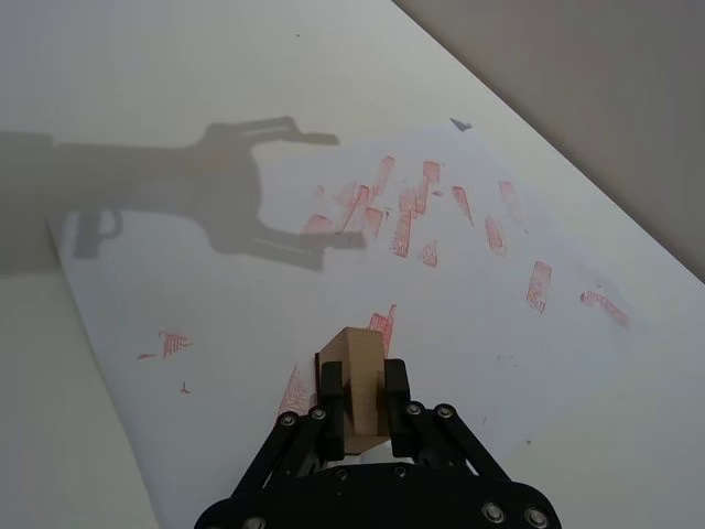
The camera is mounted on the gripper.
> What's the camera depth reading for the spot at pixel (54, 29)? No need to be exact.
27 centimetres
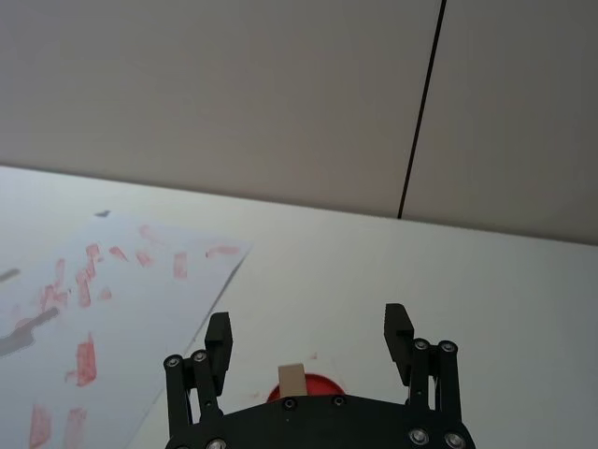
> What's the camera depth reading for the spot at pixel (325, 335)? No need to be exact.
34 centimetres
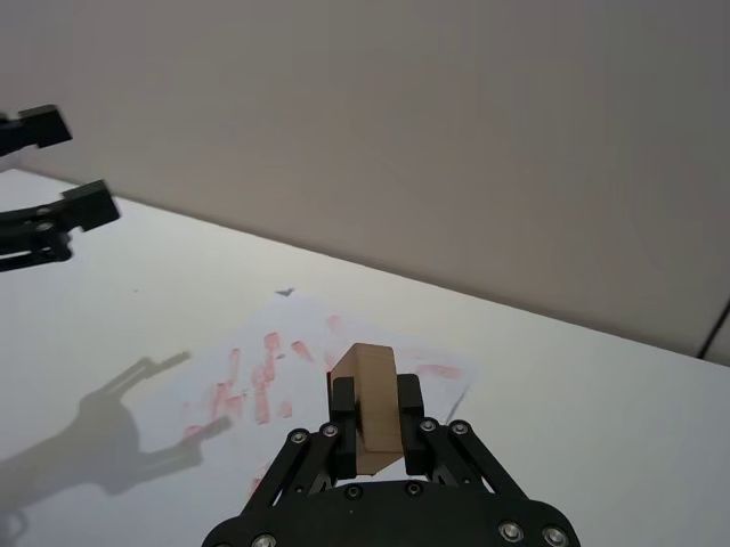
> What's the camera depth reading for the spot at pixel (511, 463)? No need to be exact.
31 centimetres
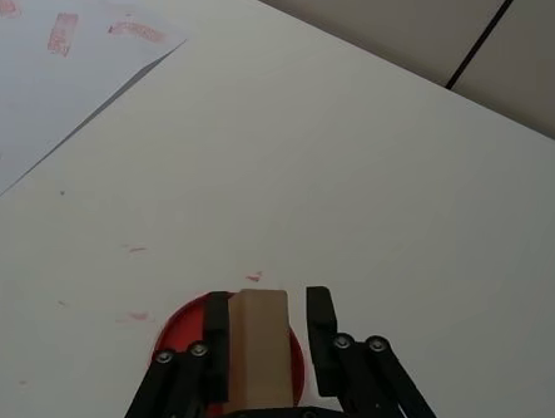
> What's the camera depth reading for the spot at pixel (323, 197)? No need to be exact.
29 centimetres
